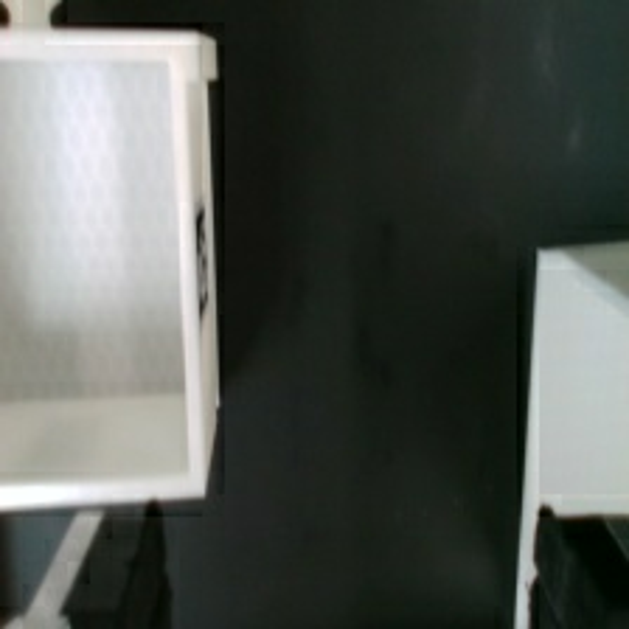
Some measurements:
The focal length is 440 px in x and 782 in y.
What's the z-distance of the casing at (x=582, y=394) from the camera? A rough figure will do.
~21 cm

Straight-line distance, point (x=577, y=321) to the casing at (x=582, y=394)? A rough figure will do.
~2 cm

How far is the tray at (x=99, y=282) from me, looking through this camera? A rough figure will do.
~18 cm

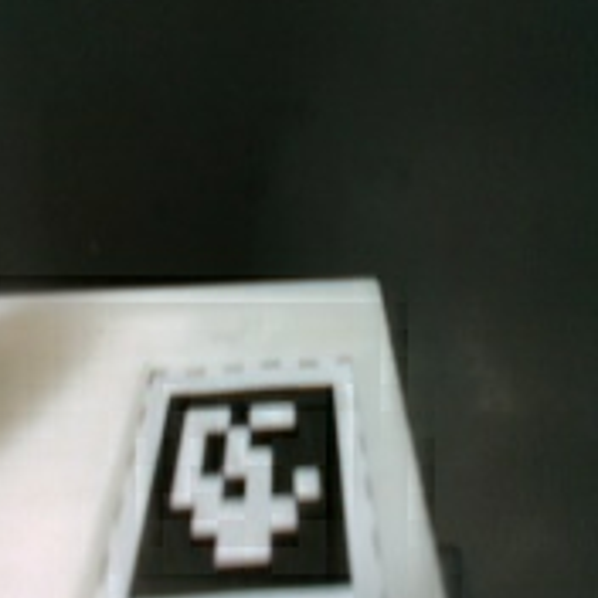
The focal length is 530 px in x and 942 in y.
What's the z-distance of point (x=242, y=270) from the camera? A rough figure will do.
~14 cm

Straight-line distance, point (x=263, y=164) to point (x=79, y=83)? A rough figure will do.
~4 cm

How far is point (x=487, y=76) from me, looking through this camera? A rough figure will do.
~13 cm

